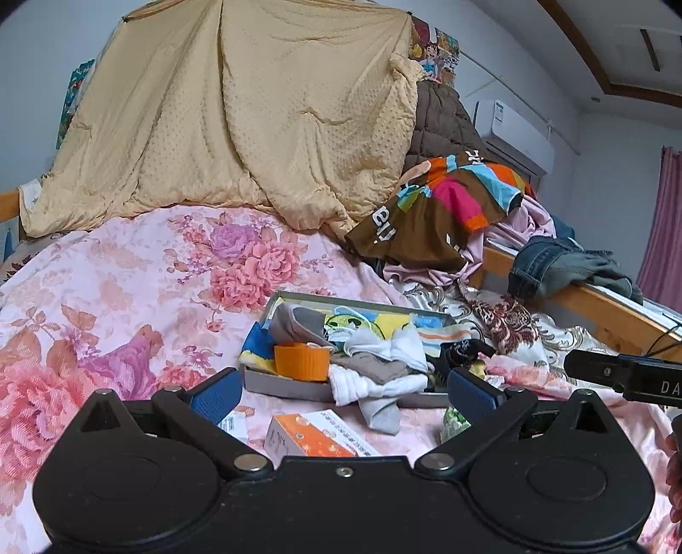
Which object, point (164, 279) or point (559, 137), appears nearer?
point (164, 279)

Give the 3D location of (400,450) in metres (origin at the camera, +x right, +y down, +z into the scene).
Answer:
(0.062, 0.178, 0.328)

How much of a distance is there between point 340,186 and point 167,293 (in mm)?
643

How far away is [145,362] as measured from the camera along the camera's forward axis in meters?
0.314

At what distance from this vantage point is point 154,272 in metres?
0.534

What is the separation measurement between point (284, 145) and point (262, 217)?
0.331 meters

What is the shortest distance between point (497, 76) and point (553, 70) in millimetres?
806

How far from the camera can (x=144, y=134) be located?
72.6 cm

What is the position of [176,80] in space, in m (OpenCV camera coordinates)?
(-0.538, -0.680, 0.740)

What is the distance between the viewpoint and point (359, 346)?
41.3 centimetres

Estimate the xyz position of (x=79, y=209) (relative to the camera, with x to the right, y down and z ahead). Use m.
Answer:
(-0.618, -0.197, 0.529)

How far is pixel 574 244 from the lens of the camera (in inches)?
25.76

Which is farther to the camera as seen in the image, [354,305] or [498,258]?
[498,258]

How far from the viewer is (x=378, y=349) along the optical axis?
1.339 feet

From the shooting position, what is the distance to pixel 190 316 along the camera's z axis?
46.0cm

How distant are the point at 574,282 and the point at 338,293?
20.51 inches

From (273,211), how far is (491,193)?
0.594 metres

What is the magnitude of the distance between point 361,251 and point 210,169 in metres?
0.482

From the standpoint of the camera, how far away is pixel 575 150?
219.8cm

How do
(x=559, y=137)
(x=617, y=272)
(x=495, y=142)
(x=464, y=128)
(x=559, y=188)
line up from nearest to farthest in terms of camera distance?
1. (x=617, y=272)
2. (x=464, y=128)
3. (x=495, y=142)
4. (x=559, y=137)
5. (x=559, y=188)

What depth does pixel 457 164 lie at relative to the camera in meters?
0.856

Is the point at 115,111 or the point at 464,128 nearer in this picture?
the point at 115,111

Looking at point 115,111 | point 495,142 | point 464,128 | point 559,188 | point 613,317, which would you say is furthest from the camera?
point 559,188
